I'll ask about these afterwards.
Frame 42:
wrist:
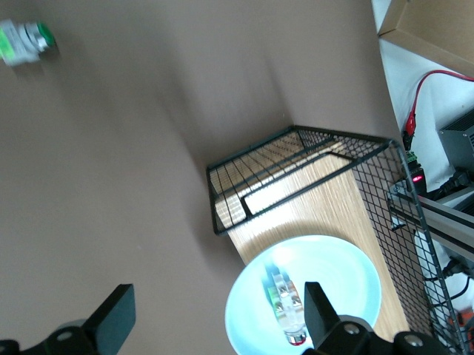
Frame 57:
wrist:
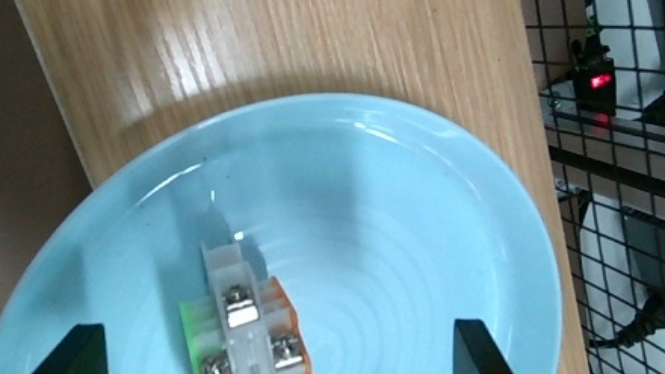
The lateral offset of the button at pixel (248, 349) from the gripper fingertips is 9 millimeters left.
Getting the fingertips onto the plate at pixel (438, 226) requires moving 51 millimeters right, 19 millimeters up and 42 millimeters forward.
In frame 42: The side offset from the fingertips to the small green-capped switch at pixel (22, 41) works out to 262 millimeters left.
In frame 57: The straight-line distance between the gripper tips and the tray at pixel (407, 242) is 59 millimeters.
